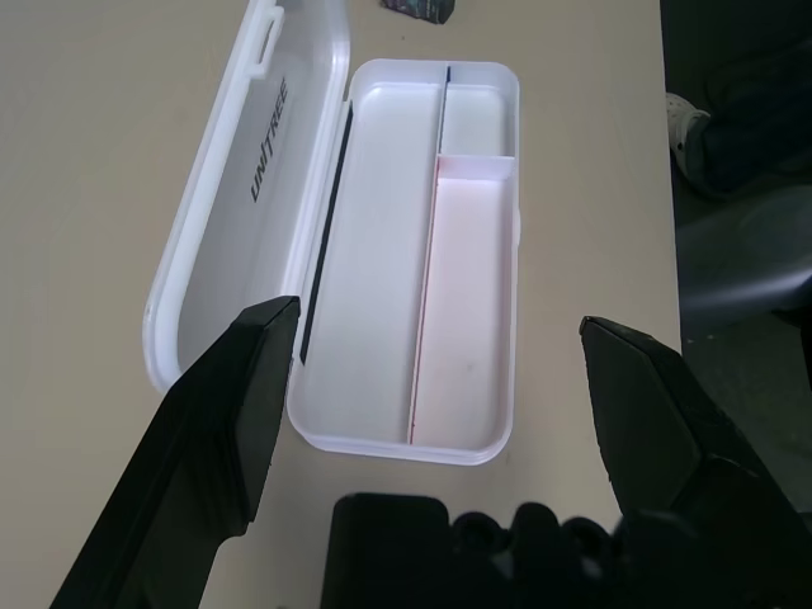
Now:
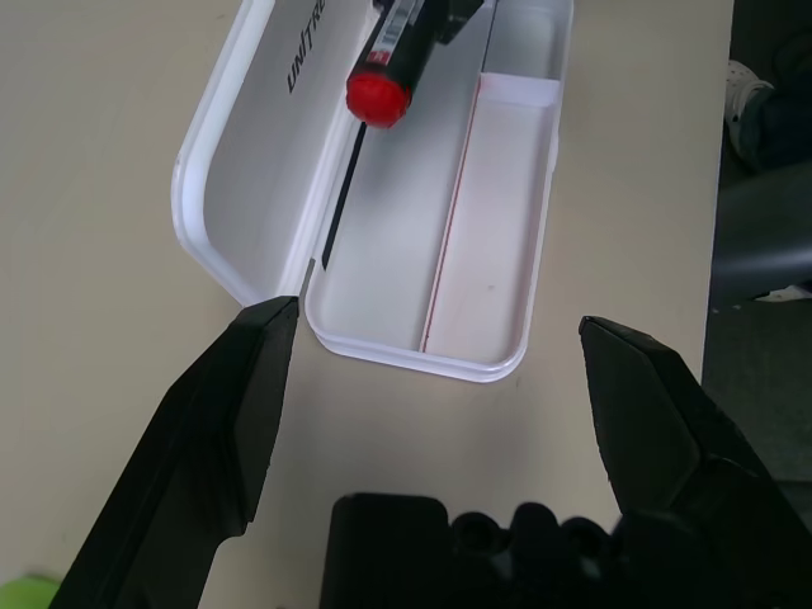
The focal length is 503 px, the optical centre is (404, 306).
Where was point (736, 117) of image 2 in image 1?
[680, 144]
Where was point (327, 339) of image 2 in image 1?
[312, 437]
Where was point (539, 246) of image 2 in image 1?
[513, 322]
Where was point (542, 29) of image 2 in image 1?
[491, 108]
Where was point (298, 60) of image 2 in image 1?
[260, 169]
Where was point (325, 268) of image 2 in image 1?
[304, 364]
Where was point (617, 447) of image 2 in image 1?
on the gripper
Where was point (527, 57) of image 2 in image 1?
[480, 135]
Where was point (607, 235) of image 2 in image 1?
[576, 304]
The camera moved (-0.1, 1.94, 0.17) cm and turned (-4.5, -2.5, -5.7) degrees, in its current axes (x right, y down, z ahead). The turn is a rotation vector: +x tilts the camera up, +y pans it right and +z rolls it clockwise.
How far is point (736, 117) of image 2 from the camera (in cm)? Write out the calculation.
Same point in image 1: (680, 144)
Lens distortion: small
Without the rotation = (680, 144) rotated by (4.5, 2.5, 5.7) degrees = (735, 126)
Disparity in y = 126 - 117 = 9 px, too small to triangulate
Estimated depth ≈ 105.2 cm
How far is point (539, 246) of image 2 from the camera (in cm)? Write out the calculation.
Same point in image 1: (513, 322)
Lens distortion: small
Without the rotation = (513, 322) rotated by (4.5, 2.5, 5.7) degrees = (536, 294)
Disparity in y = 294 - 246 = 48 px
Pixels from centre = 294 - 306 = -12 px
Depth = (focal length × move down - pixels from centre × move ahead) / disparity = (503 × 1.94 - (-12) × 0.17) / 48 = (975.82 - (-2.04)) / 48 = 977.86 / 48 = 20.4 cm
